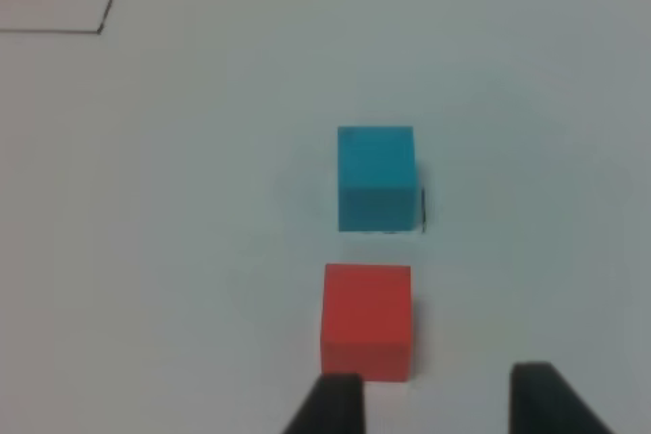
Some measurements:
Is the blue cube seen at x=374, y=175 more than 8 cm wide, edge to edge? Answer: no
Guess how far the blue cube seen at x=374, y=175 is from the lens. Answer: roughly 417 mm
